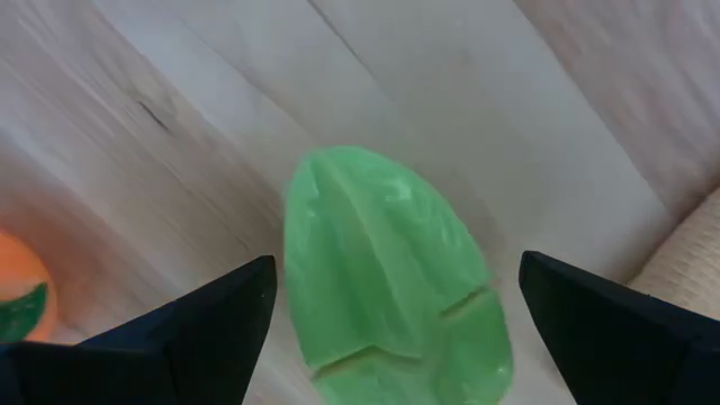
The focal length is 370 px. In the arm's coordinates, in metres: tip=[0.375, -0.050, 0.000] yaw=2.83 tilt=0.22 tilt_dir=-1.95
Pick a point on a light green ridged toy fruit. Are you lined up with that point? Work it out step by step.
Light green ridged toy fruit: at (398, 320)
Going straight down, the gripper lands at: (397, 270)
Gap right in the picture ≈ -0.001 m
Gap up in the picture ≈ -0.006 m
Picture right, in the arm's axes = (cos(yaw), sin(yaw)) = (cos(2.83), sin(2.83)) = (-0.952, 0.307)
Picture up, in the arm's axes = (-sin(yaw), cos(yaw)) = (-0.307, -0.952)
Move = gap right * picture right + gap up * picture up = -0.001 * (-0.952, 0.307) + (-0.006) * (-0.307, -0.952) = (0.003, 0.005) m
Target = tip + move = (0.375, -0.050) + (0.003, 0.005) = (0.378, -0.045) m
Length of the move = sqrt(0.003^2 + 0.005^2) = 0.006 m
Lined up (within 0.02 m)? 0.006 < 0.02, so yes
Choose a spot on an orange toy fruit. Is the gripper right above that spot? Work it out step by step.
Orange toy fruit: at (28, 298)
Going straight down, the gripper lands at: (397, 270)
Gap right in the picture ≈ -0.092 m
Gap up in the picture ≈ 0.000 m
Picture right, in the arm's axes = (cos(yaw), sin(yaw)) = (cos(2.83), sin(2.83)) = (-0.952, 0.307)
Picture up, in the arm's axes = (-sin(yaw), cos(yaw)) = (-0.307, -0.952)
Move = gap right * picture right + gap up * picture up = -0.092 * (-0.952, 0.307) + 0.000 * (-0.307, -0.952) = (0.088, -0.028) m
Target = tip + move = (0.375, -0.050) + (0.088, -0.028) = (0.463, -0.078) m
Length of the move = sqrt(0.088^2 + (-0.028)^2) = 0.092 m
Lined up (within 0.02 m)? 0.092 >= 0.02, so no
